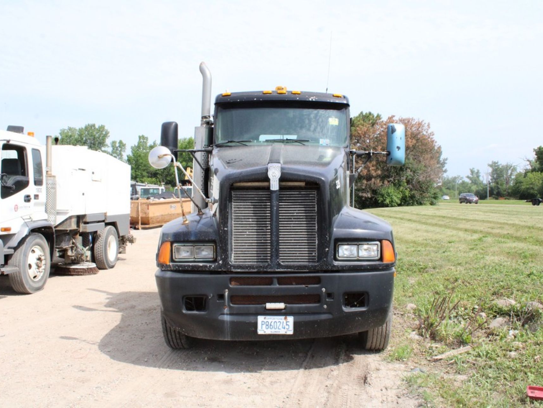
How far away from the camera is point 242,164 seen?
5.21 m

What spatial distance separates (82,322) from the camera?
6.91 metres

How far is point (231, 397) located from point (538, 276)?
553 cm

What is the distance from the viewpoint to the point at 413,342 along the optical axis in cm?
554

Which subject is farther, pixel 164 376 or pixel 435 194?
pixel 435 194

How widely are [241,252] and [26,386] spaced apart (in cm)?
212

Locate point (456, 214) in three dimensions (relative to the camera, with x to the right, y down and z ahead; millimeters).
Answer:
(9214, 522, 26548)

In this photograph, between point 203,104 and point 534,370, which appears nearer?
point 534,370

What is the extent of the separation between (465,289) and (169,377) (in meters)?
4.57

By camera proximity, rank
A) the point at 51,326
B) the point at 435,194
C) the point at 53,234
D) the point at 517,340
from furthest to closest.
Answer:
1. the point at 435,194
2. the point at 53,234
3. the point at 51,326
4. the point at 517,340

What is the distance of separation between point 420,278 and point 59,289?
20.4 ft

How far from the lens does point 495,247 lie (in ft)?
39.2

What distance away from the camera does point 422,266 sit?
10.0 metres

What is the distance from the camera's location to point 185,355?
5415mm

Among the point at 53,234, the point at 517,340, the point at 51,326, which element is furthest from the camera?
the point at 53,234

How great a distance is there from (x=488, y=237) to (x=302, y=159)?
10640 millimetres

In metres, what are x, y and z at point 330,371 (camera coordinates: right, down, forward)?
(0.53, 1.52, 4.86)

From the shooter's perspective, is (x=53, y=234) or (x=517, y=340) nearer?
(x=517, y=340)

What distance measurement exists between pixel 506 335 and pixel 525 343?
14.5 inches

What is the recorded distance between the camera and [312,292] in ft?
15.4

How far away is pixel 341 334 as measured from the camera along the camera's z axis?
15.9ft

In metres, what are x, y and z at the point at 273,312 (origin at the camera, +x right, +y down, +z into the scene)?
(0.02, 0.96, 4.70)

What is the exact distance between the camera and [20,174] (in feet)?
29.3
